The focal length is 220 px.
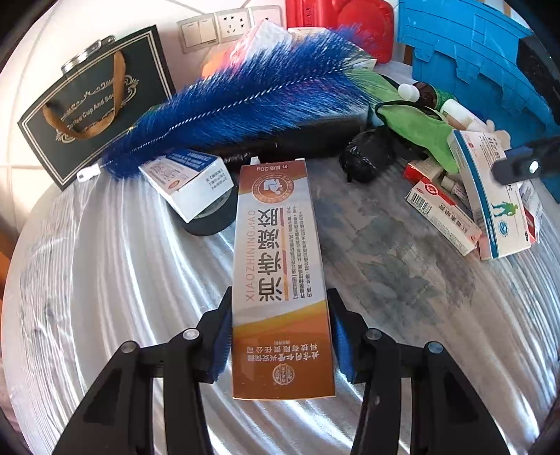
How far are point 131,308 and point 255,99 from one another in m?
0.174

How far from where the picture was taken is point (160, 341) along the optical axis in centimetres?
10.6

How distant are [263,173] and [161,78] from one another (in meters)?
0.294

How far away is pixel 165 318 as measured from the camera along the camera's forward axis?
0.115 meters

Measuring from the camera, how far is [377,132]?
157mm

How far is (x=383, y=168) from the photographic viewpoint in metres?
0.157

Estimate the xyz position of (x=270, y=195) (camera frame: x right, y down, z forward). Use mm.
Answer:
(-5, -18, 123)

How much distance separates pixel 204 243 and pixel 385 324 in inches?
5.06

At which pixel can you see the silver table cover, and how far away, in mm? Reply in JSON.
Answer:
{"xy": [103, 281], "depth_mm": 131}

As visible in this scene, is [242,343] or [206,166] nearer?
[242,343]

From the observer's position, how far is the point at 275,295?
9.2 cm

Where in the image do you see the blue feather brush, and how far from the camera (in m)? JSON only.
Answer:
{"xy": [244, 104], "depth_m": 0.140}

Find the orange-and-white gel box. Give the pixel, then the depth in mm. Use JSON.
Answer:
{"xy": [278, 281], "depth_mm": 95}

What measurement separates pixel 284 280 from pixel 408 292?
82 mm

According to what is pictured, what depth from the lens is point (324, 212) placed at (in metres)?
0.153

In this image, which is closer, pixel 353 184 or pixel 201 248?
pixel 201 248

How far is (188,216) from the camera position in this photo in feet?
0.388

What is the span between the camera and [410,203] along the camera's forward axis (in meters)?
0.151

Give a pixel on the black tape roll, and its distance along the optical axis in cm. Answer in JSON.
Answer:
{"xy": [213, 220], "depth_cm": 14.2}

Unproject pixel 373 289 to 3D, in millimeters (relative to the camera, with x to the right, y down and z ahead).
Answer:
(56, 37, 118)

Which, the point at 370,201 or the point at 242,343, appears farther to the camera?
the point at 370,201

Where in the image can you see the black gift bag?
[96,101]
